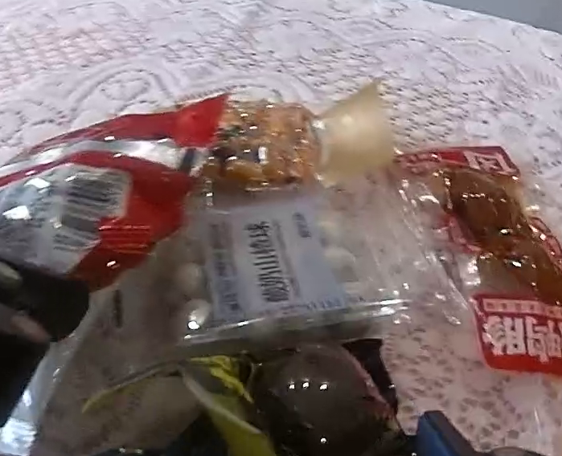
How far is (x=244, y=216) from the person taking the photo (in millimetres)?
214

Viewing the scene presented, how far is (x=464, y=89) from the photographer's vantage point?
33.2 centimetres

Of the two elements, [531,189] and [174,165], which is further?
[531,189]

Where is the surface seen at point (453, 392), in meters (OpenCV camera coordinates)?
(0.055, 0.052, 0.183)

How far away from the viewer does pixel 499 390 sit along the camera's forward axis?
18.3cm

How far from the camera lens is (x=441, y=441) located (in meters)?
0.112

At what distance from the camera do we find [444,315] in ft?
0.679

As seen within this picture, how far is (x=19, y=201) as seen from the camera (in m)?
0.176

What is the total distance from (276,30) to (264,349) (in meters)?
0.260

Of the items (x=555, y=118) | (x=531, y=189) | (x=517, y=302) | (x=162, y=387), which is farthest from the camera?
(x=555, y=118)

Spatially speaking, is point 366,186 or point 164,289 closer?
point 164,289

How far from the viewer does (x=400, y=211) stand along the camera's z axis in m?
0.246

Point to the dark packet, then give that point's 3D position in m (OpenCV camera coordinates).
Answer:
(326,406), at (0.011, 0.045, 0.148)

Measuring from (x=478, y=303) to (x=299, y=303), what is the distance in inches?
2.33

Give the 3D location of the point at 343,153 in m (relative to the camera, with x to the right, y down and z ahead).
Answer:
(0.024, -0.029, 0.232)

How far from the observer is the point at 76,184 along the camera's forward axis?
17.4 centimetres

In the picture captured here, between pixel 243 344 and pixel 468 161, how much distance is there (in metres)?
0.149

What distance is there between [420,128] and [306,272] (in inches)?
5.45
